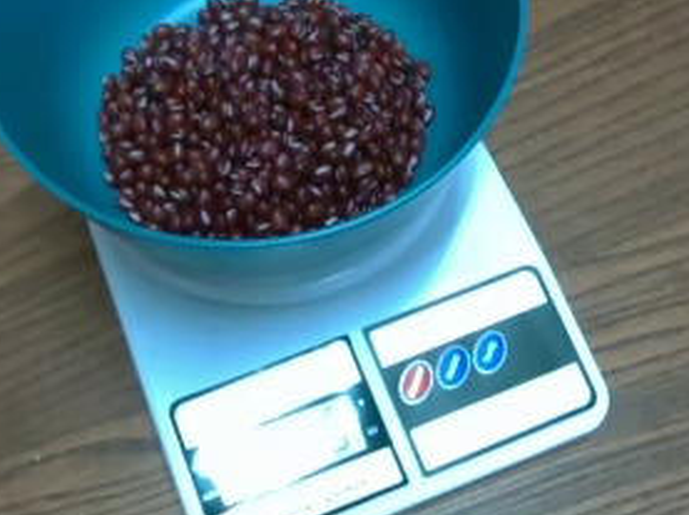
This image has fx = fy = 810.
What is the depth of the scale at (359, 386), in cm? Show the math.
Physical span ≈ 15.1 cm
Edges: (150, 406), (548, 265)
Span in pixels = √((548 - 150)² + (406 - 265)²) = 422 px
Distance = focal length · physical span / span in pixels = 810 · 15.1 / 422 = 29.0 cm
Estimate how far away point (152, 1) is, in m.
0.306
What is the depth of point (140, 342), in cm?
28.7
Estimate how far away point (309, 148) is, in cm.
28.0
